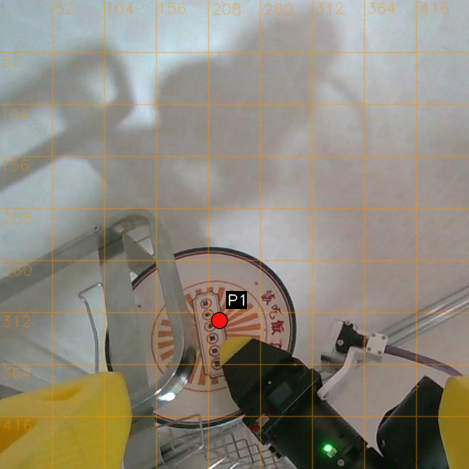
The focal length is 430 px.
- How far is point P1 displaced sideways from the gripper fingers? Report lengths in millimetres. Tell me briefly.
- Roughly 66 millimeters to the left.
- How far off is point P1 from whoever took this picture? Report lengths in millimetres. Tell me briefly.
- I'd say 420 millimeters.
